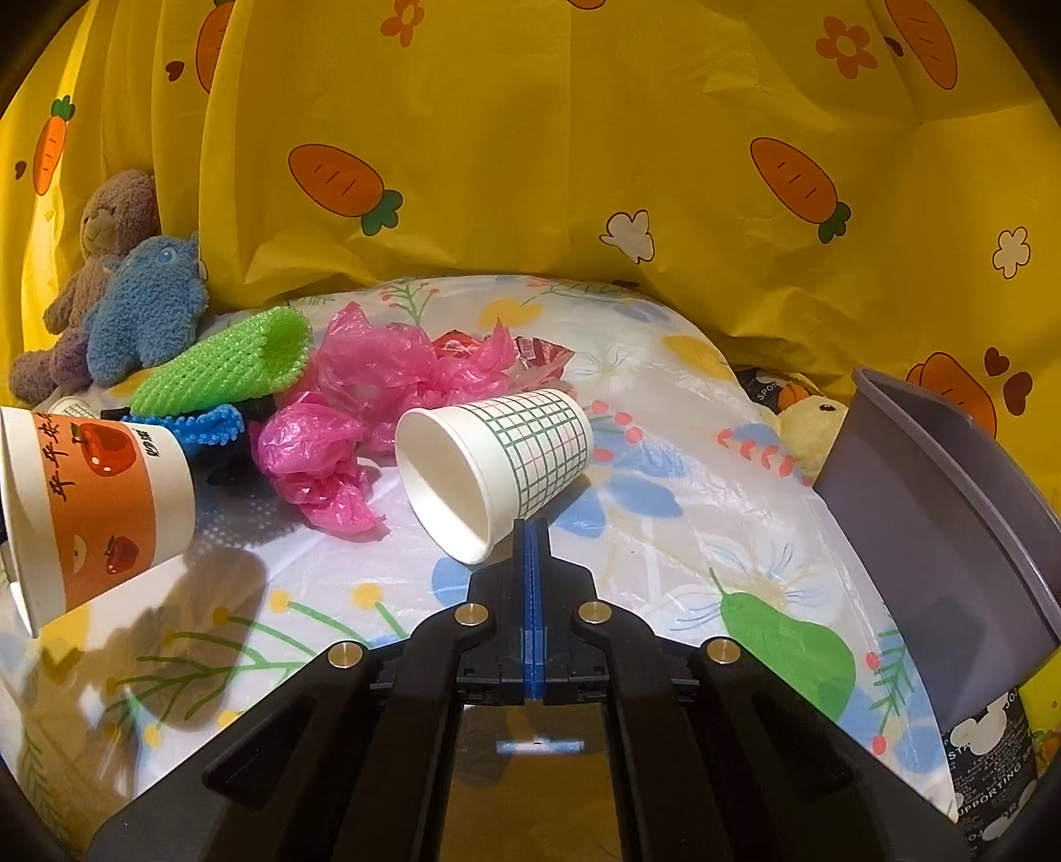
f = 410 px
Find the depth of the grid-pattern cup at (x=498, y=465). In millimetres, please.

Roughly 150 mm

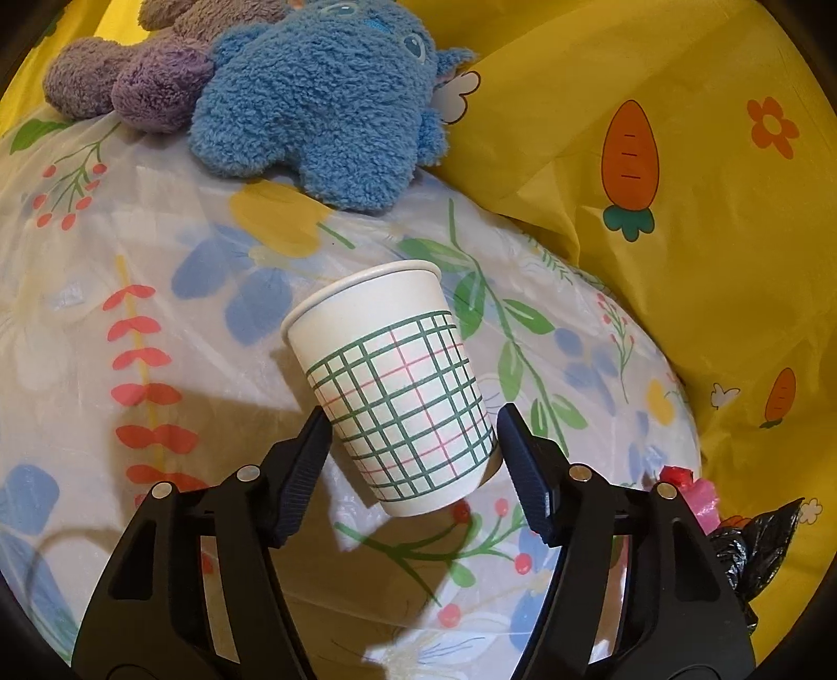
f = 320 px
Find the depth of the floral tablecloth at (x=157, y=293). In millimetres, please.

Roughly 112 mm

